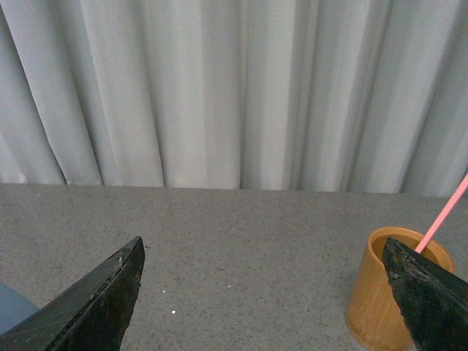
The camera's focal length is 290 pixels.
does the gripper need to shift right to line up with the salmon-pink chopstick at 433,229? yes
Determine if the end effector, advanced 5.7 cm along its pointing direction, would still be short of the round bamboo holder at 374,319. yes
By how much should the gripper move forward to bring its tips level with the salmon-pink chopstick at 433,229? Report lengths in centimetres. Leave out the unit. 16.9
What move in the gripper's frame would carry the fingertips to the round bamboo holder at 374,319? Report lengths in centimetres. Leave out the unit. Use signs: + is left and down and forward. (-14.8, 22.7, 12.4)
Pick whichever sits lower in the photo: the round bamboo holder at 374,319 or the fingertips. the round bamboo holder at 374,319
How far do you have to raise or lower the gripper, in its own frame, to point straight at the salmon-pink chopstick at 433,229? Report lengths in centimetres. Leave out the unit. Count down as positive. 13.6
